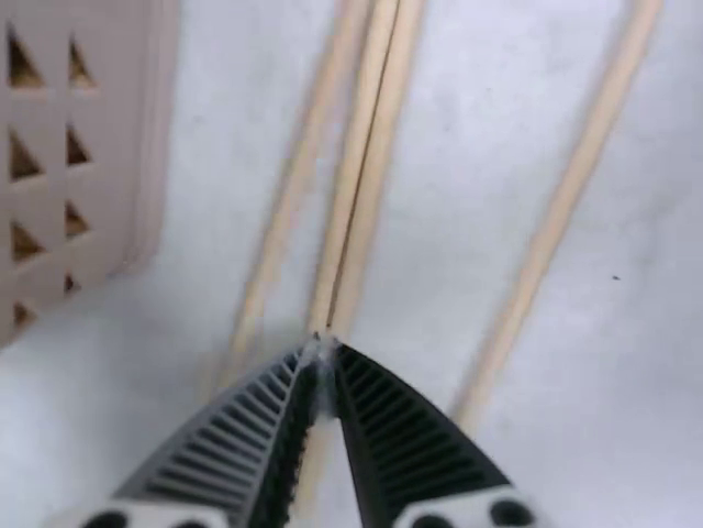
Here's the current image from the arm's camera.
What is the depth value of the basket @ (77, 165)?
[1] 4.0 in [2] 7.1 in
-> 1
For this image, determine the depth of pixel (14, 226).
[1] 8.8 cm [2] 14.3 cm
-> 1
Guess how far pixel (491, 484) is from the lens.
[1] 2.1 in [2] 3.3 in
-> 2
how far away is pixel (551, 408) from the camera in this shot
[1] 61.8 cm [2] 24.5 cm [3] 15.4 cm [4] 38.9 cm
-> 3
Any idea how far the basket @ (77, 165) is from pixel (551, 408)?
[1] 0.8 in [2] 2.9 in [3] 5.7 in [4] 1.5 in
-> 3
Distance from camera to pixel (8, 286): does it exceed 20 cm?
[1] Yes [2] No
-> 2
